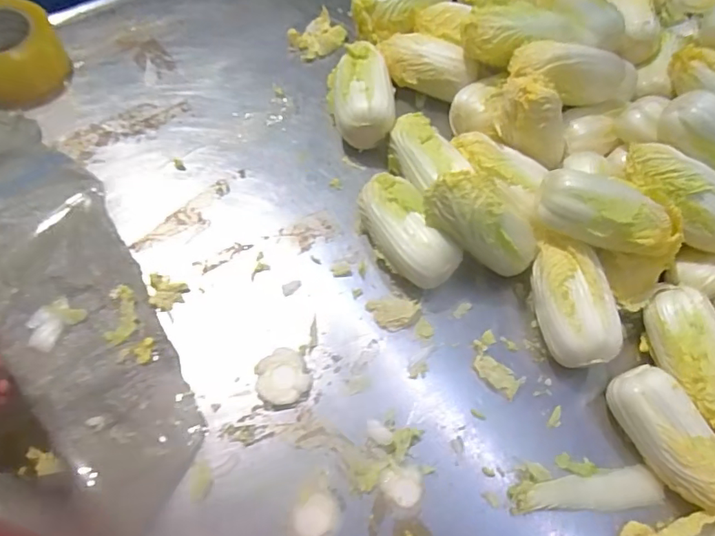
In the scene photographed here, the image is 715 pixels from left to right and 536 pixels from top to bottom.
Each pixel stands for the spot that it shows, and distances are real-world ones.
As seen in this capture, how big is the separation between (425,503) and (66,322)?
386 mm

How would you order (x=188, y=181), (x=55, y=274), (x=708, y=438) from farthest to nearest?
(x=188, y=181), (x=55, y=274), (x=708, y=438)

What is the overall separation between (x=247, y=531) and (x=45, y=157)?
0.465 meters

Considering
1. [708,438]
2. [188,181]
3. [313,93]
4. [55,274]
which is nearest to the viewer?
[708,438]

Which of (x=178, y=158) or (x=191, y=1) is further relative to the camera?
(x=191, y=1)

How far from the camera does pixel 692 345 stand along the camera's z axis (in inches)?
18.63

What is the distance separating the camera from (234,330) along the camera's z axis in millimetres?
533

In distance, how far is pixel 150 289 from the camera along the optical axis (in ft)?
1.786

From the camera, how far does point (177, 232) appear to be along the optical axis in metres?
0.586

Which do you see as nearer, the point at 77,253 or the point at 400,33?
the point at 77,253

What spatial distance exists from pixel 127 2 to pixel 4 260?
1.292ft

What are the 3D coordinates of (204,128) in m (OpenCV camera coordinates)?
(-0.188, -0.173, 0.651)

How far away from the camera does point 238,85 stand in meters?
0.685

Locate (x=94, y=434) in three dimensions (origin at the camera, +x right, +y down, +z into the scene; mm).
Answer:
(-234, 150, 479)

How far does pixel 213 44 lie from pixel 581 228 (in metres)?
0.537

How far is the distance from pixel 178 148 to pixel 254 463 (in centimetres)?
37.7

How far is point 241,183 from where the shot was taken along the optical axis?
619 mm

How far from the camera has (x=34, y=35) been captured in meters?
0.652

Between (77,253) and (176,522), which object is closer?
(176,522)

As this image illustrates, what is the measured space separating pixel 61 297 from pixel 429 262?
1.203 feet

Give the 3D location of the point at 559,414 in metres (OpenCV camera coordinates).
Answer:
(0.204, 0.149, 0.506)

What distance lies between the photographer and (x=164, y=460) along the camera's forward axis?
0.474 meters

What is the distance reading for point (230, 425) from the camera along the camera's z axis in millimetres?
490
